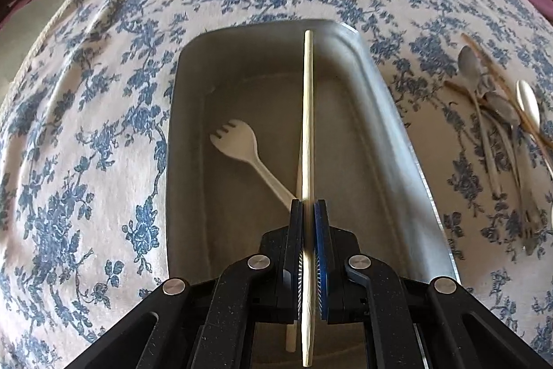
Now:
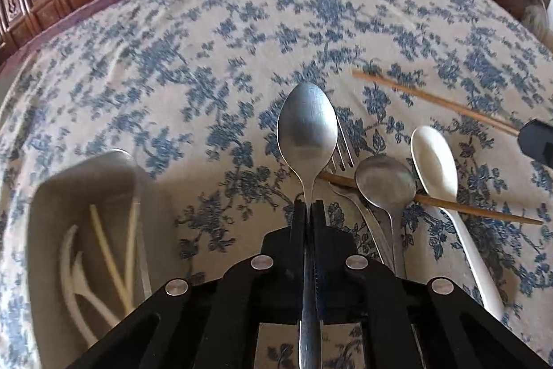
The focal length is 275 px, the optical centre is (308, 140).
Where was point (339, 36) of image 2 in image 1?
[450, 9]
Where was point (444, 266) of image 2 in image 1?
[538, 174]
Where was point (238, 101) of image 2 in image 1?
[389, 30]
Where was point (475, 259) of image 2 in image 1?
out of view
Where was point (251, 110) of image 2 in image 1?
[401, 38]
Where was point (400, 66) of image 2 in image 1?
[494, 42]
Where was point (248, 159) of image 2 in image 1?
[408, 70]
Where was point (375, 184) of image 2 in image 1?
[497, 107]
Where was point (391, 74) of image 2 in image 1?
[489, 45]
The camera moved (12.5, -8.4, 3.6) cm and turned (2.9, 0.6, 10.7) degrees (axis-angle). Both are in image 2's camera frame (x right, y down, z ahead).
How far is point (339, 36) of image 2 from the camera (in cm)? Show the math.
In image 1: (450, 9)
Lens distortion: too large to triangulate
Estimated depth ≈ 29.3 cm
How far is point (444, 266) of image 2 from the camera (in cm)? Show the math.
In image 1: (538, 174)
Lens distortion: too large to triangulate
Estimated depth ≈ 15.4 cm
